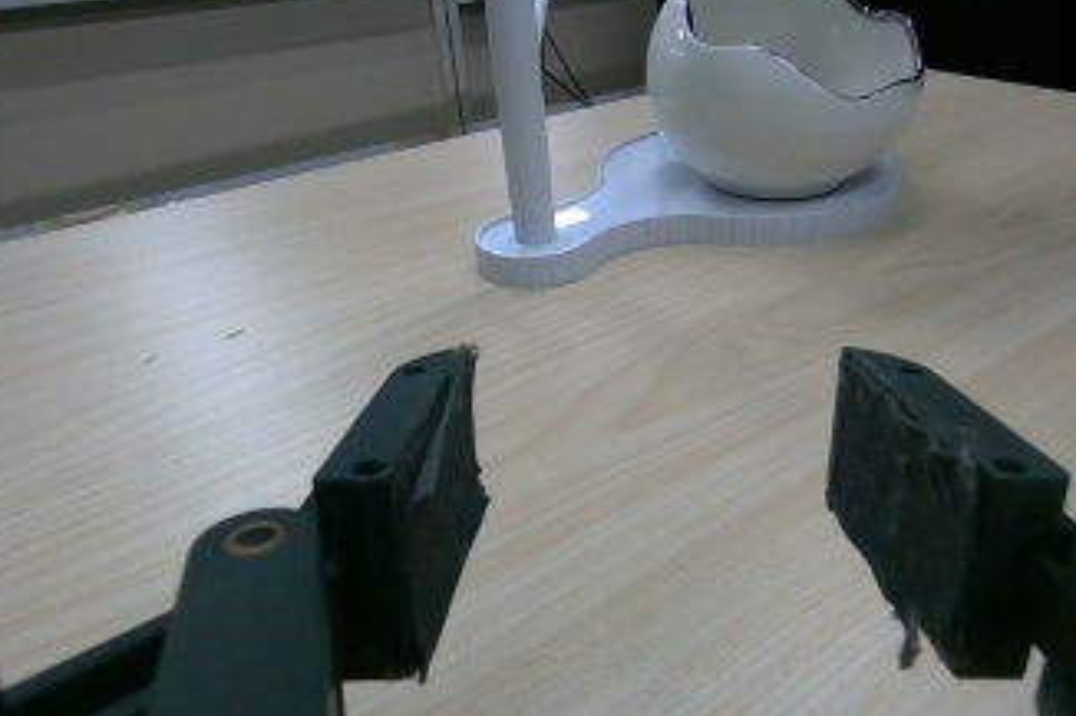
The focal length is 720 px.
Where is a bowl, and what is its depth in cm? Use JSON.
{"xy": [783, 70], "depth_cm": 30.3}
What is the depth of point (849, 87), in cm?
37.8
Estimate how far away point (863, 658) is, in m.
0.160
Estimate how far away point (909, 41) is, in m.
0.349
